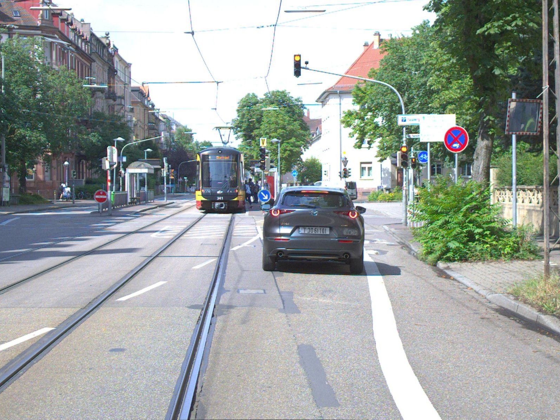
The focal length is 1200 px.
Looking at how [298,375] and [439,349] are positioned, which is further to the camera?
[439,349]

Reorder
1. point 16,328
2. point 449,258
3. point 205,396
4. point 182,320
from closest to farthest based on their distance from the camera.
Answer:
1. point 205,396
2. point 16,328
3. point 182,320
4. point 449,258

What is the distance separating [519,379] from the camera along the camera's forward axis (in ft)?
33.3

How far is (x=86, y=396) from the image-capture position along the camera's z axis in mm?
8735

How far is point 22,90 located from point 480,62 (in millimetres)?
56346

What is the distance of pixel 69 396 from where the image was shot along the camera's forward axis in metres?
8.70

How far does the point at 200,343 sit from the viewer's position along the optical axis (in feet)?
37.9

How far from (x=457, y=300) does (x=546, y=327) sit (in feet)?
9.83

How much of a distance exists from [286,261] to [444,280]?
9.11ft

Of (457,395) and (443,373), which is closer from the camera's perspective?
(457,395)

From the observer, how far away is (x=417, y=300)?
55.8ft

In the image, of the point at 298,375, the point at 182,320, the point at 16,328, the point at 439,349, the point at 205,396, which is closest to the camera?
the point at 205,396

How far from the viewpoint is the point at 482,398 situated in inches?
354

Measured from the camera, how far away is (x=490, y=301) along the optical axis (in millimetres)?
17247

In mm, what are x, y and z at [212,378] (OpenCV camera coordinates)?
(-546, 1350, 9661)

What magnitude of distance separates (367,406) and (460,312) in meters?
7.18

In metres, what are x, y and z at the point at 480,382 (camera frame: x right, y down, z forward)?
(1.62, 1.39, 9.73)

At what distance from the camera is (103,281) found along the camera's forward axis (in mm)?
18924

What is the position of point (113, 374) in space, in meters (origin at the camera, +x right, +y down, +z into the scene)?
(-1.34, 1.32, 9.68)

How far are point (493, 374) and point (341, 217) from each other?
1027 centimetres

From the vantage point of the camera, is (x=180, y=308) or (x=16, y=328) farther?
(x=180, y=308)

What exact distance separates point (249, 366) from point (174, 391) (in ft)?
4.88

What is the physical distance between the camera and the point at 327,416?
8058 millimetres
